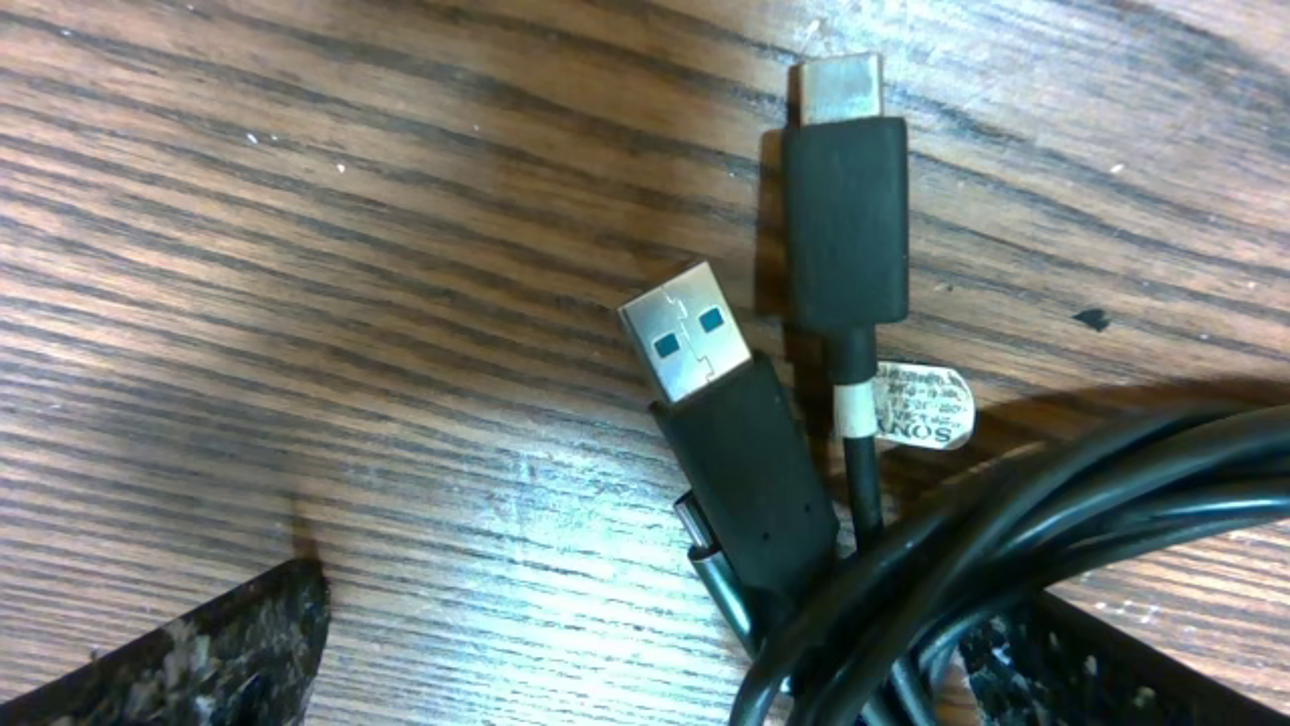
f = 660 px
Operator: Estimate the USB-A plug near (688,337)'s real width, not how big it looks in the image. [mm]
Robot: Maybe 14 millimetres.
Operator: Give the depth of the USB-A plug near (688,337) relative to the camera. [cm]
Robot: Close to 7.6 centimetres.
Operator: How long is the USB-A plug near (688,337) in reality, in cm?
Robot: Approximately 4.2 centimetres.
